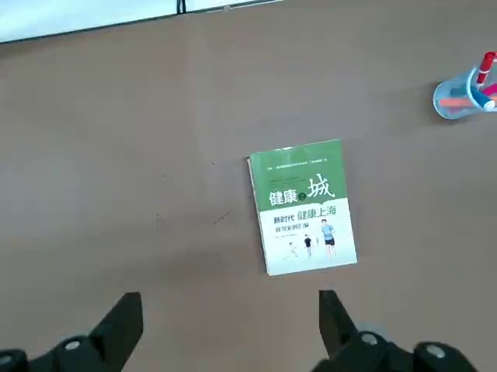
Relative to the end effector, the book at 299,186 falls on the right.
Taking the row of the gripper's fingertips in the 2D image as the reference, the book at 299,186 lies above it.
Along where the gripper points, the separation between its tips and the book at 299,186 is 42.4 centimeters.
